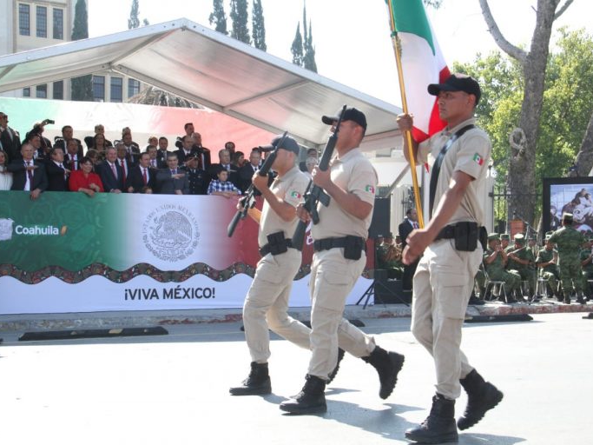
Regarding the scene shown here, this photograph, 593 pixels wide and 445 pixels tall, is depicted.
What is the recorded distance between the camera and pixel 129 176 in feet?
46.1

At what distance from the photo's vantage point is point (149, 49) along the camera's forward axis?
1503 cm

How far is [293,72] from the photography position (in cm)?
1452

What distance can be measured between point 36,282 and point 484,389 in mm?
9058

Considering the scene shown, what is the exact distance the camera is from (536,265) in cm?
1725

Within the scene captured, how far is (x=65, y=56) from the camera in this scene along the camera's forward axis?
45.2ft

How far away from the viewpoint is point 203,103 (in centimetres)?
1821

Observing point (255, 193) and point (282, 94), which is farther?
point (282, 94)

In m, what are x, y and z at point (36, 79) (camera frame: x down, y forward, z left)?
(-2.72, 16.16, 4.97)

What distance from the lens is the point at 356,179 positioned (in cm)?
596

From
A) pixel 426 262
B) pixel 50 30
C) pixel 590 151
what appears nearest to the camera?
pixel 426 262

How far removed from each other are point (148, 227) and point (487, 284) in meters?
6.99

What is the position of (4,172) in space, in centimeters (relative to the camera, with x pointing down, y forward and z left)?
(-77, 1303, 449)

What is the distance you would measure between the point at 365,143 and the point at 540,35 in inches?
272

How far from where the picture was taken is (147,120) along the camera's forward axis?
819 inches

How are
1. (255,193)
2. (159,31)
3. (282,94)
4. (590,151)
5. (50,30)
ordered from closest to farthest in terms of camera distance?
(255,193) → (159,31) → (282,94) → (590,151) → (50,30)

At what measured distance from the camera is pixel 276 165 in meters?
6.88

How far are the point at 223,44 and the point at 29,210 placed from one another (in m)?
4.10

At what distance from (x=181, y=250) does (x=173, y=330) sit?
1.96 meters

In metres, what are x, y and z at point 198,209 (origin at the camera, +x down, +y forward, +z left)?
(-0.22, 13.73, 1.59)

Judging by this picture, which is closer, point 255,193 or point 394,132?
point 255,193

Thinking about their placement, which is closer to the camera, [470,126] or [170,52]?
[470,126]

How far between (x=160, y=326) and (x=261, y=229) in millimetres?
5873
